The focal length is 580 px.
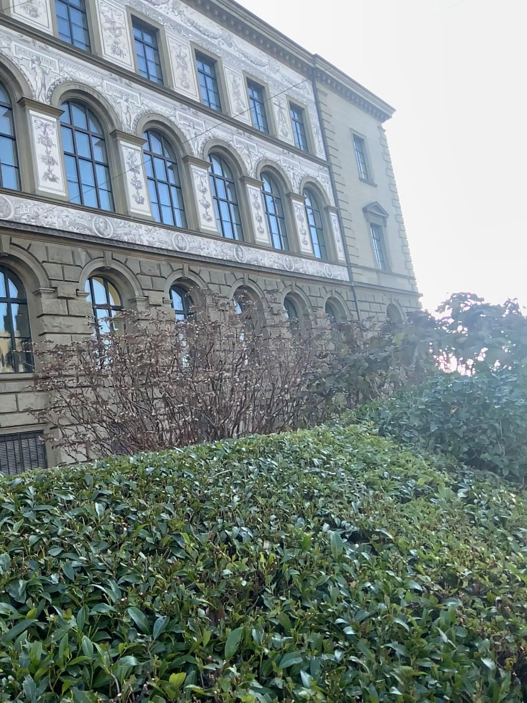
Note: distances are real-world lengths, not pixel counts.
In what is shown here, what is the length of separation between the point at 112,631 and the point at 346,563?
795 mm

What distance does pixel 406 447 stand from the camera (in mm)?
3398

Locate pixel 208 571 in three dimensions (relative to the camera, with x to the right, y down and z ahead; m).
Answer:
(-0.15, 0.65, 1.66)

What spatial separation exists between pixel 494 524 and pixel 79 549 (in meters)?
1.79

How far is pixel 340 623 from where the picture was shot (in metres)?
1.54

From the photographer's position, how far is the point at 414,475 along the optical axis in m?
2.90

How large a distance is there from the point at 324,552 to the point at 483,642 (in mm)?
521

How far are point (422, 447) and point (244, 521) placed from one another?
180 cm

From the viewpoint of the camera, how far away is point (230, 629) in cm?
143

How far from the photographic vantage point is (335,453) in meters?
2.94

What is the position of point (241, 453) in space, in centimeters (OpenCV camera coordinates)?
(-10, 52, 277)

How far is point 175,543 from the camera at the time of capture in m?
1.76

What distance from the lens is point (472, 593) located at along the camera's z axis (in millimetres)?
1893

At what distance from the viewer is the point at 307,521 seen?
82.1 inches

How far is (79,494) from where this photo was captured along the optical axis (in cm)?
195

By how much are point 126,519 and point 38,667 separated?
0.66 meters

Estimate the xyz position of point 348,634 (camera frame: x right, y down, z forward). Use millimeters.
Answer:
(224, 752, 1509)
